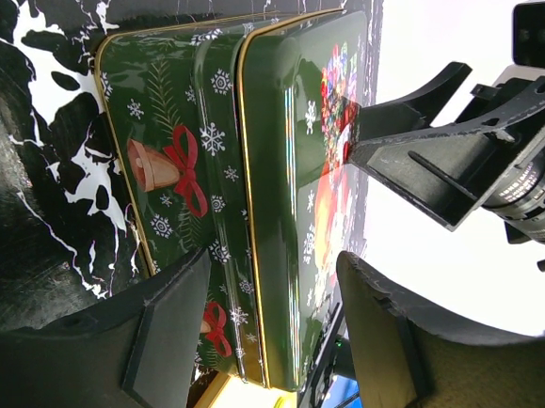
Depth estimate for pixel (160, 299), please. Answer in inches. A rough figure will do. 4 inches
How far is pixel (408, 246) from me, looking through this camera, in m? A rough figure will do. 0.82 meters
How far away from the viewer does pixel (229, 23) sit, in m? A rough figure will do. 0.15 meters
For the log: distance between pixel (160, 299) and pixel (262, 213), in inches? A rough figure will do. 2 inches
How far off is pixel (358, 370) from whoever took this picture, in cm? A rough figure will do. 11 centimeters
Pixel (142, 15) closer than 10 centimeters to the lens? no
